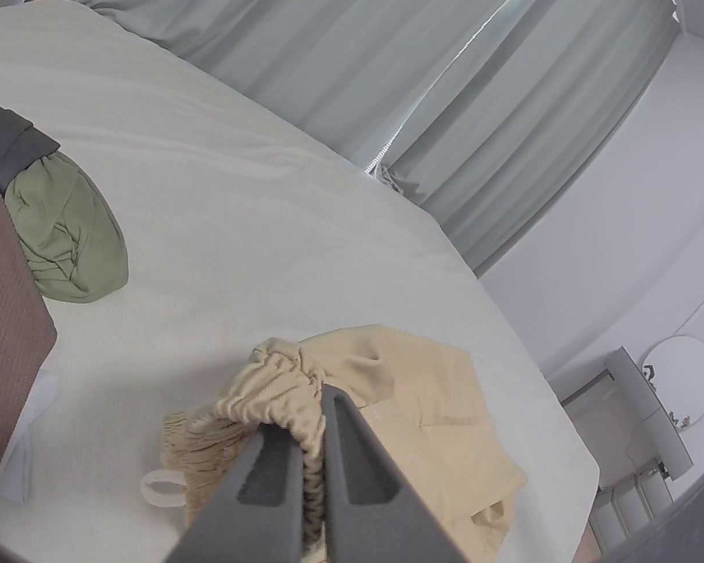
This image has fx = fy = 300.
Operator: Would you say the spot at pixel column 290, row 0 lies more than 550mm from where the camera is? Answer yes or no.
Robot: Yes.
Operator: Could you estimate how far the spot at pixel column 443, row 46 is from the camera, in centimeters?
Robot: 98.1cm.
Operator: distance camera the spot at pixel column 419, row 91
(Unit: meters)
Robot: 1.115m.
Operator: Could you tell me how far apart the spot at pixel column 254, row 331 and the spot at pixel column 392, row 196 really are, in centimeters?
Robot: 116.1cm.
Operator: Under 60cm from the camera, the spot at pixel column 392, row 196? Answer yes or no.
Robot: No.
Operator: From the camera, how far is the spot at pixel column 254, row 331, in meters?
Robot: 0.287m.
